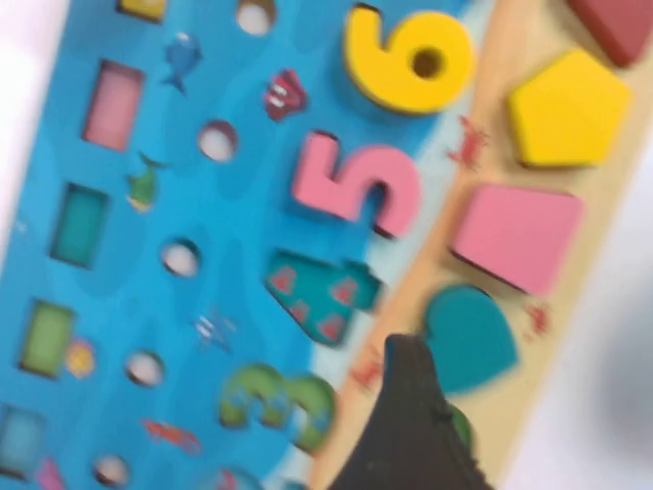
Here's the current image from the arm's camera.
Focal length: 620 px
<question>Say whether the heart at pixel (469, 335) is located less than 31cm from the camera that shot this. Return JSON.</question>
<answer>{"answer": true}</answer>
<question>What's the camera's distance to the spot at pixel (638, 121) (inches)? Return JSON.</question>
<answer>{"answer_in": 7.4}</answer>
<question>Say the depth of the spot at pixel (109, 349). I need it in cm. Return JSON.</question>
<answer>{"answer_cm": 19.7}</answer>
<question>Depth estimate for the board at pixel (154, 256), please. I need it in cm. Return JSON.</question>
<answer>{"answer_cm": 19.1}</answer>
